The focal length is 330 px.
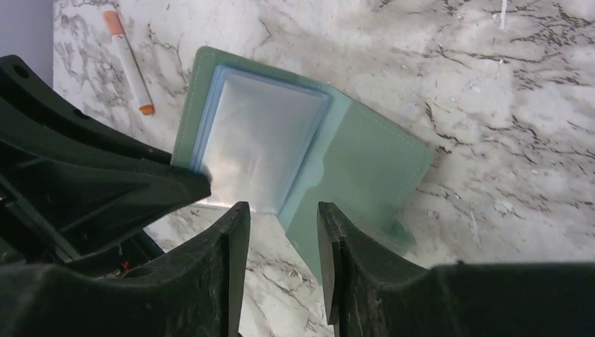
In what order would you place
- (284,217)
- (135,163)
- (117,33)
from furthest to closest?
(117,33)
(284,217)
(135,163)

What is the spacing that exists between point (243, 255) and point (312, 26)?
0.15 meters

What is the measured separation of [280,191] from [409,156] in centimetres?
9.2

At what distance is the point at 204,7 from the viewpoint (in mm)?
262

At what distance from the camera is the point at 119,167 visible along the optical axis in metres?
0.17

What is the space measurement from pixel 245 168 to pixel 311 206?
0.05 m

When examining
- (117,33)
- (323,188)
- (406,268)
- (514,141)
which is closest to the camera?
(406,268)

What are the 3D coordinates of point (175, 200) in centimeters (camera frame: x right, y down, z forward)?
(-7.3, 1.9, 19.5)

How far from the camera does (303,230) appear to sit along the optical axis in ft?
0.71

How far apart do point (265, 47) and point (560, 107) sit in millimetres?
173

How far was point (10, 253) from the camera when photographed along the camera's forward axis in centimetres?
15.9

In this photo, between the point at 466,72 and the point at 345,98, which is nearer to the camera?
the point at 466,72

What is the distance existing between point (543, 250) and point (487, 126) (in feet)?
0.20

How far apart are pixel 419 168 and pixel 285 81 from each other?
8.5cm

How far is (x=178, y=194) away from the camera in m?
0.19

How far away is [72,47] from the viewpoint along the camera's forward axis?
42.8 centimetres

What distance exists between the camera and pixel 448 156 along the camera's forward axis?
16.6cm

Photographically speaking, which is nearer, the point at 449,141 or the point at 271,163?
the point at 449,141

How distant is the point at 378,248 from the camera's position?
0.09 m

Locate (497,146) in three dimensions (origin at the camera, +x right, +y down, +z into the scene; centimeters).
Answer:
(9.4, -1.0, 15.3)

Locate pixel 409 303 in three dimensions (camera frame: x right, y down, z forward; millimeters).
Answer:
(15, 18, 43)

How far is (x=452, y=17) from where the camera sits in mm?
156
